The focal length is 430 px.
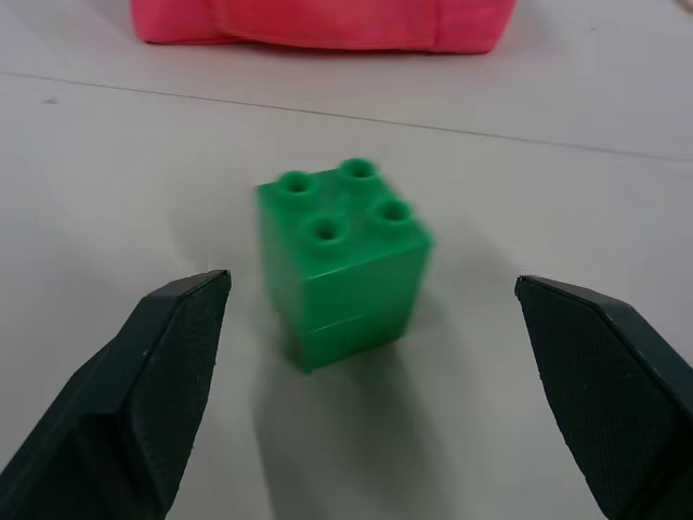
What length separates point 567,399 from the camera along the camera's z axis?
0.257 feet

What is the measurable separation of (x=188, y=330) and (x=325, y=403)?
0.141 feet

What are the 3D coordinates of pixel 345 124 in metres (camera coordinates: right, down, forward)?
(0.000, -0.061, 0.190)

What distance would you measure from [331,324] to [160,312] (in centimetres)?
3.9

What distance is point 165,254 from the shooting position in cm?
13.0

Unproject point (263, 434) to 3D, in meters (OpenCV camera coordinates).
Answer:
(-0.019, 0.040, 0.097)

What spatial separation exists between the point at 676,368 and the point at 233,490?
0.082m

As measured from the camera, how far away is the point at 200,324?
0.273ft

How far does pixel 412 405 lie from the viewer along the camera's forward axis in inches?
4.09

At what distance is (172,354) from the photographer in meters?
0.067

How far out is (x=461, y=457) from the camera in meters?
0.093

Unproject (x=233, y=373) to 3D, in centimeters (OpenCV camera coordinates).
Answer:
(-2.8, 2.8, 10.6)

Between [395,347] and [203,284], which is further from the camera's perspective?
[395,347]

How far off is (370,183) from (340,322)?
0.036 m

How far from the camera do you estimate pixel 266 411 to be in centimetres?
10.1

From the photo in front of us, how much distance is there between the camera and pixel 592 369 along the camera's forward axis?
0.235 feet

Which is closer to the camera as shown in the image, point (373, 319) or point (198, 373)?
point (198, 373)

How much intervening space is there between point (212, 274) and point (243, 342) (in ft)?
0.073

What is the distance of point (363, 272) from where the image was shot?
0.090m

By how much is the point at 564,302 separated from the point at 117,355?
7.9cm
